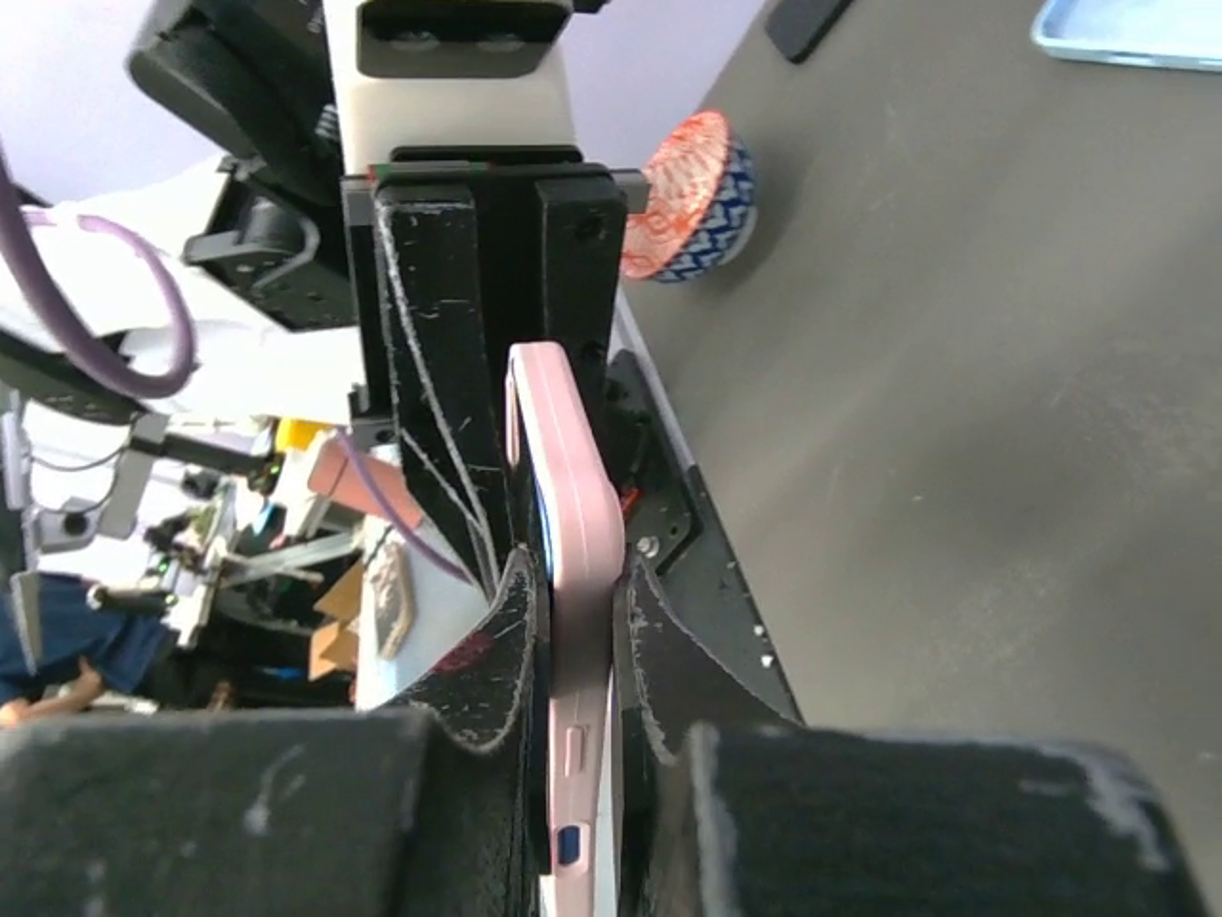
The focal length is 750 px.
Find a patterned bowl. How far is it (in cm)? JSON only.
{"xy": [697, 224], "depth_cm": 44.8}
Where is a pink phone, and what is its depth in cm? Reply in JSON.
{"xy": [579, 501], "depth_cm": 12.2}
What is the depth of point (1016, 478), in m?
0.289
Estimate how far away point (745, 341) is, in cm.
46.7
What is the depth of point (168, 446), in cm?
128.9
